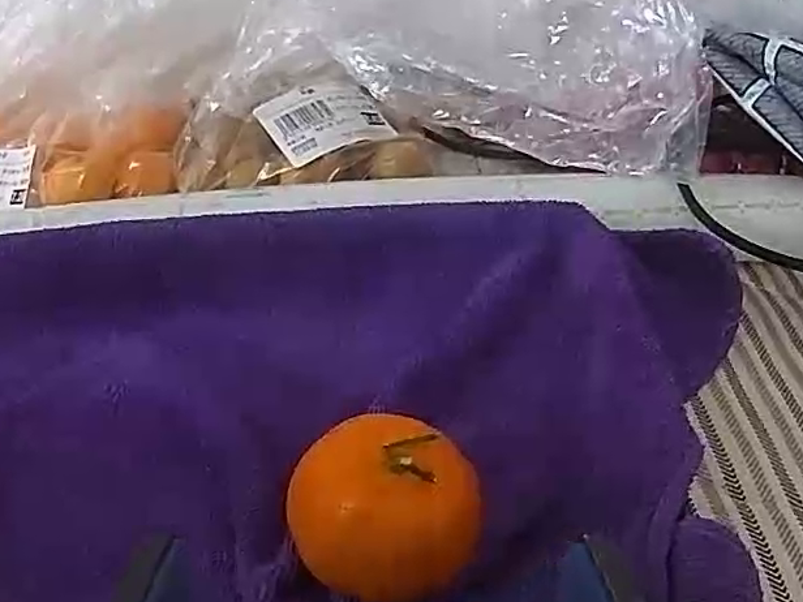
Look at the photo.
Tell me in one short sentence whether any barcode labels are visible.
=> Yes, there is a white barcode label on a clear plastic bag.
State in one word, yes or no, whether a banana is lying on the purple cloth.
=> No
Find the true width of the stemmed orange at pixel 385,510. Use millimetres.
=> 43 millimeters, roughly.
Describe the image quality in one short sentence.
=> The image is somewhat soft and grainy, with bright glare on the clear plastic at the top.
